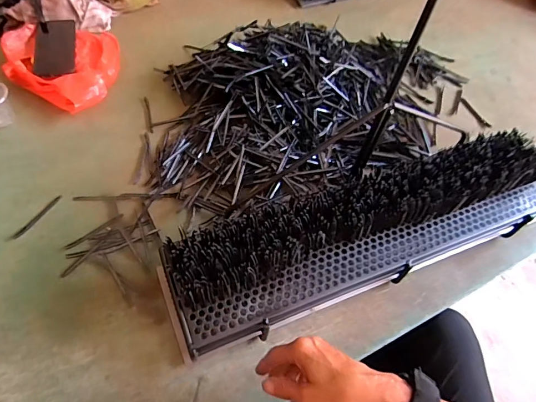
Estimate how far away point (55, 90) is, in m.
0.753
